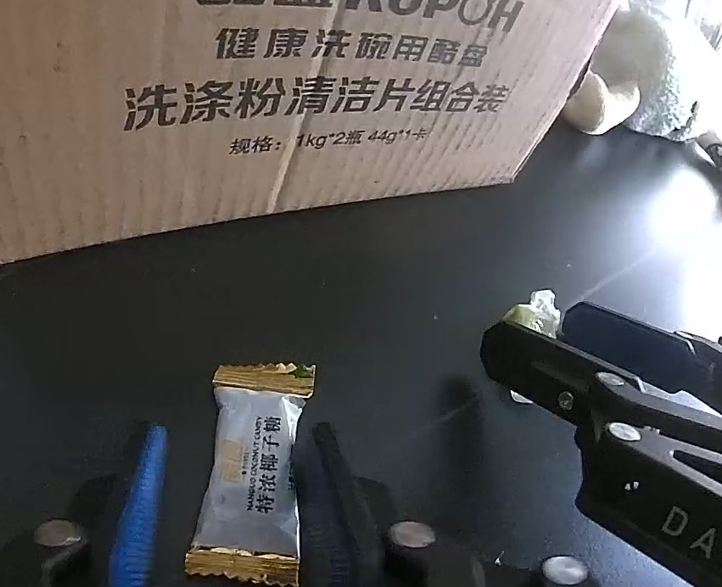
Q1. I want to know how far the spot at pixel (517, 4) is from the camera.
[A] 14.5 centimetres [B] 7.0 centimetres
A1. [A] 14.5 centimetres

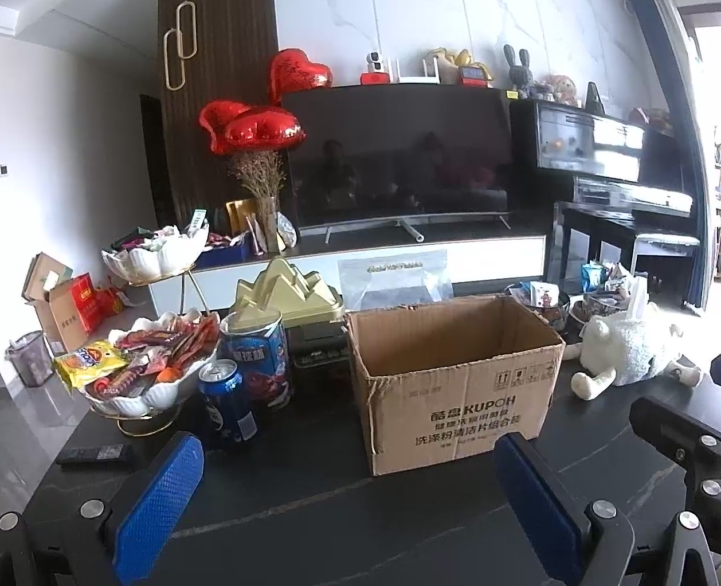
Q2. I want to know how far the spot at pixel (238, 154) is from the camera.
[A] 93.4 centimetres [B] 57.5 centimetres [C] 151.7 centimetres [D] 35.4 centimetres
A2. [C] 151.7 centimetres

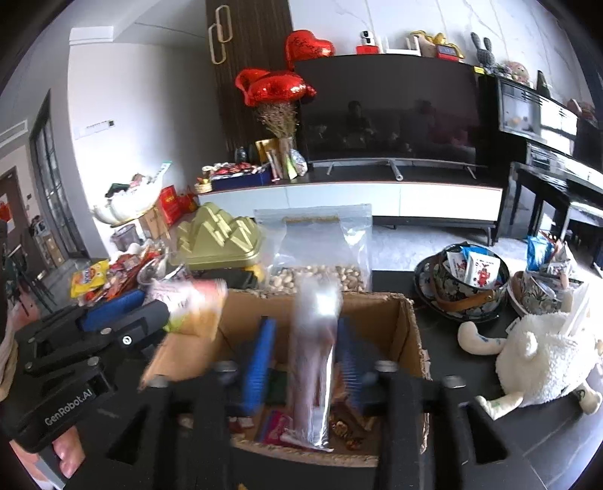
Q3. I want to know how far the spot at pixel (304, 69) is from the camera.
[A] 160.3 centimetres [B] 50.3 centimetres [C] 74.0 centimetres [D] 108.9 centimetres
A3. [D] 108.9 centimetres

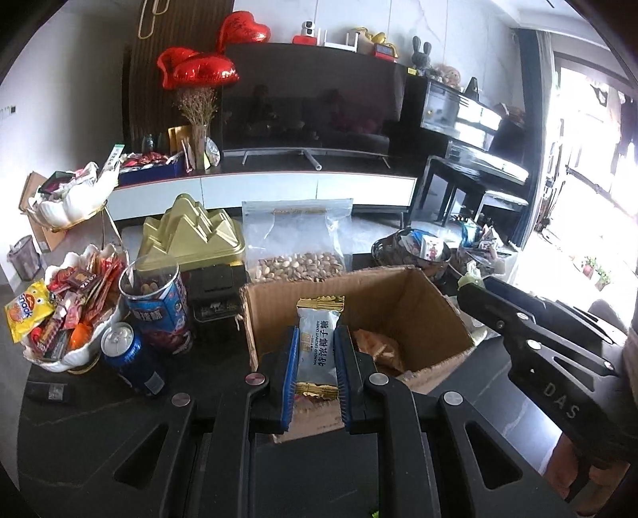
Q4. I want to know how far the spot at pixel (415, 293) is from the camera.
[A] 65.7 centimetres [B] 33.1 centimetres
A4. [B] 33.1 centimetres

